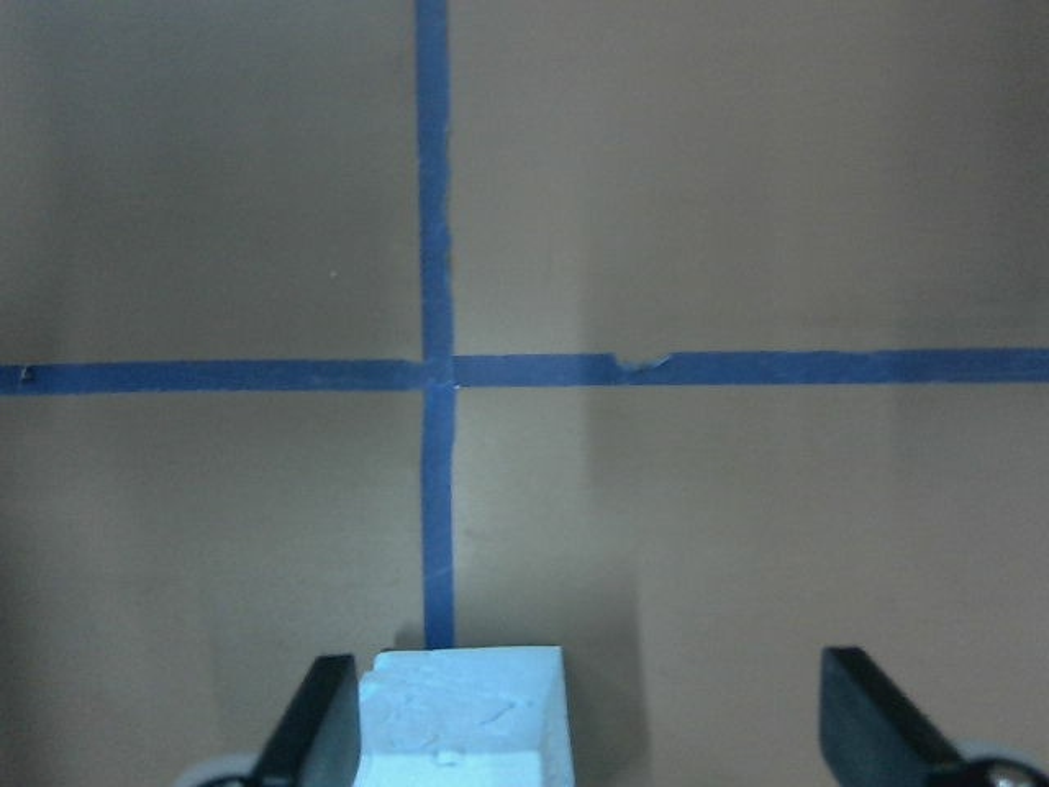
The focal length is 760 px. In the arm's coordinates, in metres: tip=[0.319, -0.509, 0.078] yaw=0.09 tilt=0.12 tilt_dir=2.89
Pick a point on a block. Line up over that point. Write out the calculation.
Block: pixel (471, 717)
Spot straight below the gripper: (594, 557)
Offset right in the image ~ -0.032 m
Offset up in the image ~ -0.032 m
Image right, in the arm's axes = (cos(yaw), sin(yaw)) = (cos(0.09), sin(0.09)) = (0.996, 0.090)
Image up, in the arm's axes = (-sin(yaw), cos(yaw)) = (-0.090, 0.996)
Move = offset right * image right + offset up * image up = -0.032 * (0.996, 0.090) + (-0.032) * (-0.090, 0.996) = (-0.029, -0.035) m
Target = tip + move = (0.319, -0.509) + (-0.029, -0.035) = (0.290, -0.544) m
Distance to move = sqrt((-0.029)**2 + (-0.035)**2) = 0.045 m
Lined up before moving (within 0.02 m)? 0.045 >= 0.02, so no
